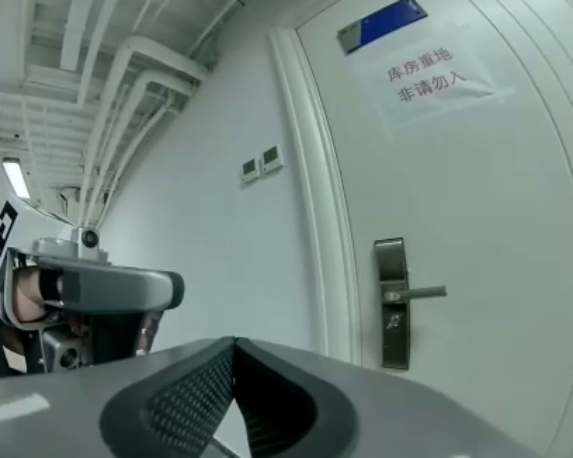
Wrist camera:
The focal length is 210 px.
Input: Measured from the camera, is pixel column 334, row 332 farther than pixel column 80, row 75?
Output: Nope
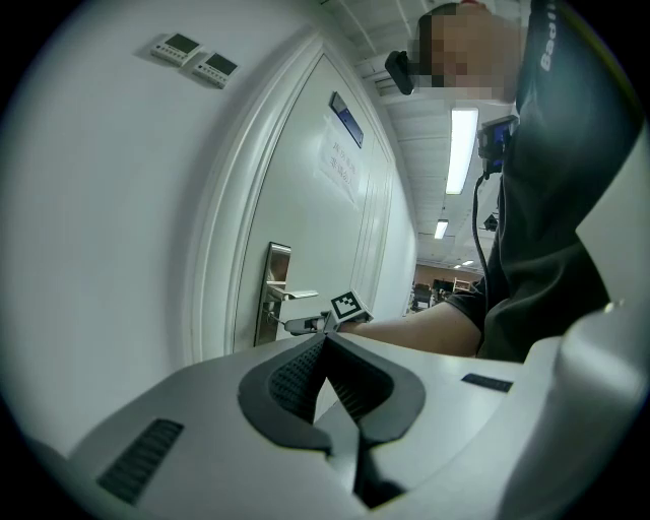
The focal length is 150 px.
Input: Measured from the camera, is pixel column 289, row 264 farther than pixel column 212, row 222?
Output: Yep
